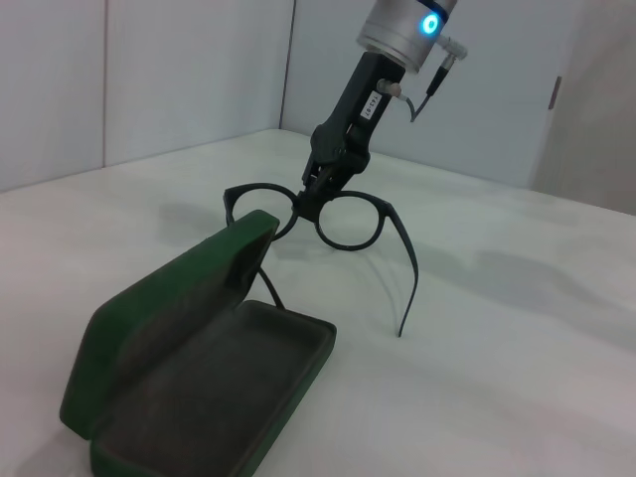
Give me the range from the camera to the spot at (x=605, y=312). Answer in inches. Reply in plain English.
I'd say 20 inches.
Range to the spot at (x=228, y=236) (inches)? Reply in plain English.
About 13 inches from the camera.
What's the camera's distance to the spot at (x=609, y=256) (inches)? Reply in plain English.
Roughly 25 inches.
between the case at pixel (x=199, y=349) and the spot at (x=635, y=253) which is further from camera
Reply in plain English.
My answer is the spot at (x=635, y=253).
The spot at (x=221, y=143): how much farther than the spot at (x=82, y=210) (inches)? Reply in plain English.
Close to 11 inches.
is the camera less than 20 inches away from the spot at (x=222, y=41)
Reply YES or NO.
NO
